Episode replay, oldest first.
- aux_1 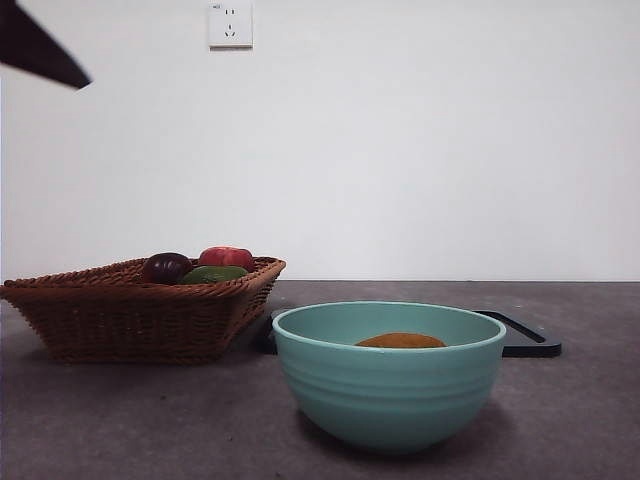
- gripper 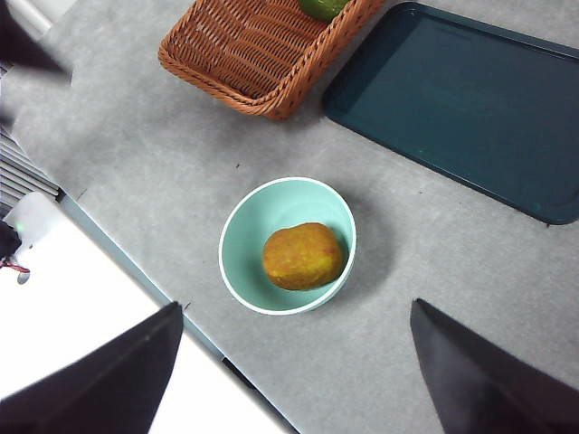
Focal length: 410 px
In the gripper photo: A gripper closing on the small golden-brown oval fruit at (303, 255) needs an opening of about 6.8 centimetres.
